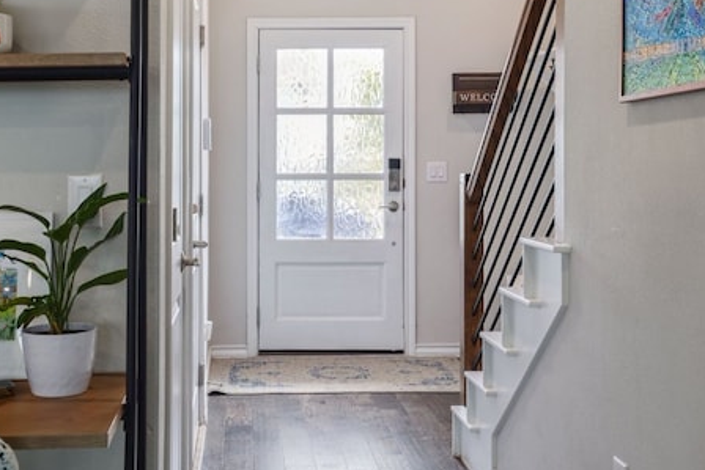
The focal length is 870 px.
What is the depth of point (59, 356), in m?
1.661
